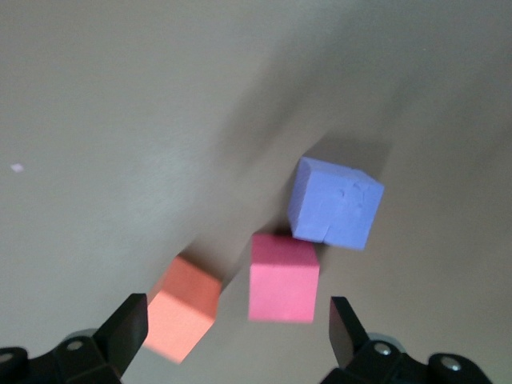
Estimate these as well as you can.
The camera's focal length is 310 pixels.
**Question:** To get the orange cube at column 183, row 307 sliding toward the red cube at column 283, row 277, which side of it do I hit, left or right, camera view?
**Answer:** Left.

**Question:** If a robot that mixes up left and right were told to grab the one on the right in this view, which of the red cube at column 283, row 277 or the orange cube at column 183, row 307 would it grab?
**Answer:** The orange cube.

